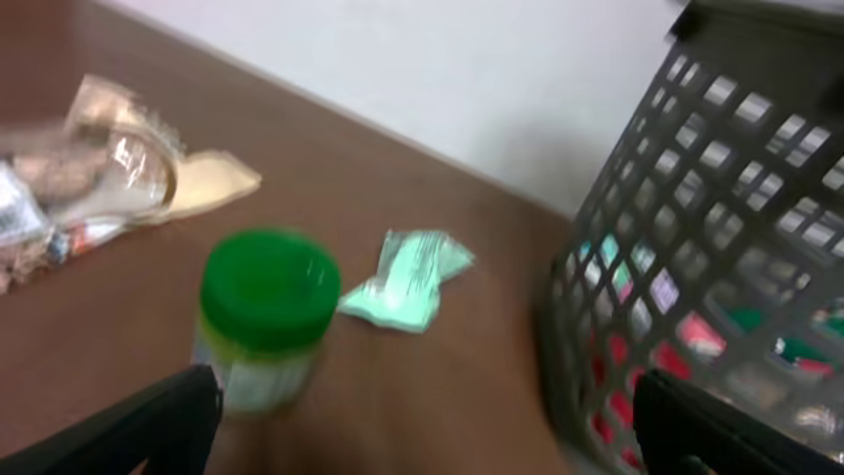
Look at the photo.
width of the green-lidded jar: 57 millimetres
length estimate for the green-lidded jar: 98 millimetres
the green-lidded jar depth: 208 millimetres
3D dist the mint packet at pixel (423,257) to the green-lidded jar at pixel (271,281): 139 millimetres
